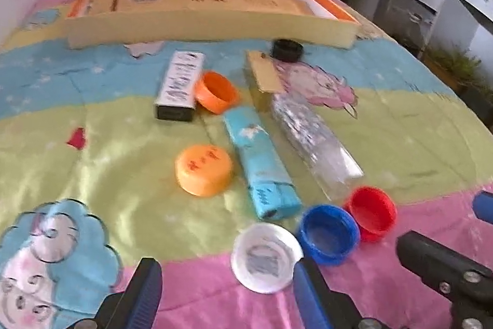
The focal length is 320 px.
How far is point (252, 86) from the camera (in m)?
0.226
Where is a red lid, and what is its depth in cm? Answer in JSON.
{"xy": [370, 212], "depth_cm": 17.0}
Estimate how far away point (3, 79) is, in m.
0.221
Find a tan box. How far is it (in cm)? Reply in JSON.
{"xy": [264, 74], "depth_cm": 22.3}
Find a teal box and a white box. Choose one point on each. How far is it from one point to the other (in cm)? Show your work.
Teal box: at (261, 165), depth ~ 17.2 cm
White box: at (179, 86), depth ~ 21.3 cm
Gap in the image plane ~ 7.7 cm
Depth gap = 21.3 - 17.2 = 4.1 cm
Straight-line distance = sqrt(gap in the image plane**2 + depth gap**2) = sqrt(7.7**2 + 4.1**2) = 8.7 cm
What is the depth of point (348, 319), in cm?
8.1
